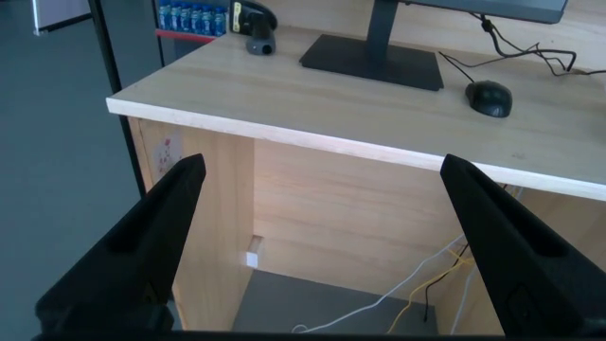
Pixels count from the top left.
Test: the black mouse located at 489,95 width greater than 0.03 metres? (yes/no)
yes

